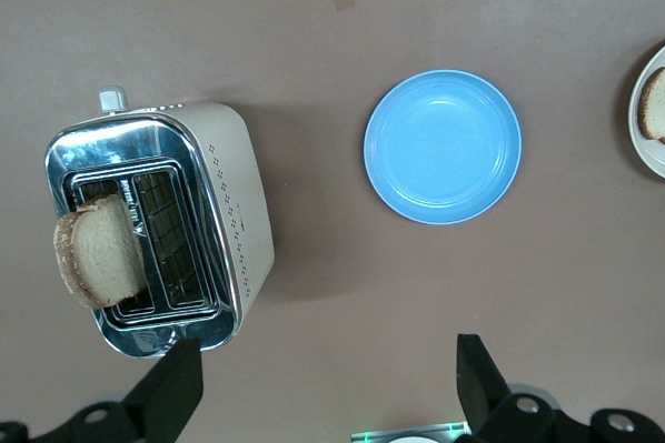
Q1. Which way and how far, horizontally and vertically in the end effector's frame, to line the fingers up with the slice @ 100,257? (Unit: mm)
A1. The sideways and vertical offset from the gripper's axis to the slice @ 100,257 is 227mm to the left and 27mm down.

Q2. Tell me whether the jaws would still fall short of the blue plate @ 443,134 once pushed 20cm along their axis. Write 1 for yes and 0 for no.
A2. 1

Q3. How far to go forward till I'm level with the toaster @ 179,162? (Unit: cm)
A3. Around 23.4cm forward.

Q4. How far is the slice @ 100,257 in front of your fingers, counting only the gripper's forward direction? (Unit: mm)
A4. 226mm.

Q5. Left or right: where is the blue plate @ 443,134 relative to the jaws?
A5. I'd say right.

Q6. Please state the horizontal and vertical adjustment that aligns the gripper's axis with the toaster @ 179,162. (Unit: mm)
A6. To center the toaster @ 179,162 on the tool axis, the gripper moves 155mm to the left and 59mm up.

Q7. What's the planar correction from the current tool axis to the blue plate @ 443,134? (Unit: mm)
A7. It's 118mm to the right and 87mm up in the gripper's frame.

